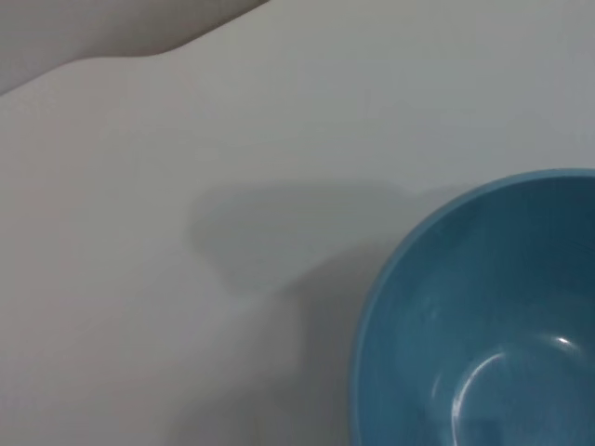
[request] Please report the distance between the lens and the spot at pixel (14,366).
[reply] The distance between the camera and the spot at pixel (14,366) comes out to 24.5 centimeters.
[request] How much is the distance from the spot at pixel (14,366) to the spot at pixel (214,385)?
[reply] The actual distance between the spot at pixel (14,366) and the spot at pixel (214,385) is close to 8.7 centimeters.
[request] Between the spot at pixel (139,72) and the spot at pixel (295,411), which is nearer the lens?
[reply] Of the spot at pixel (295,411) and the spot at pixel (139,72), nearest the camera position is the spot at pixel (295,411).
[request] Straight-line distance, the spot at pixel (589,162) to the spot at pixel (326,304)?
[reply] In the real scene, the spot at pixel (589,162) and the spot at pixel (326,304) are separated by 13.9 centimeters, point to point.
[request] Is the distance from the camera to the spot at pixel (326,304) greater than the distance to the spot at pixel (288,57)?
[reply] no
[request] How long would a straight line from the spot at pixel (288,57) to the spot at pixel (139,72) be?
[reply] The Euclidean distance from the spot at pixel (288,57) to the spot at pixel (139,72) measures 7.8 centimeters.
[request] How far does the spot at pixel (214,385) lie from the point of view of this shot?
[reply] From the lens, the spot at pixel (214,385) is about 23.6 centimeters away.
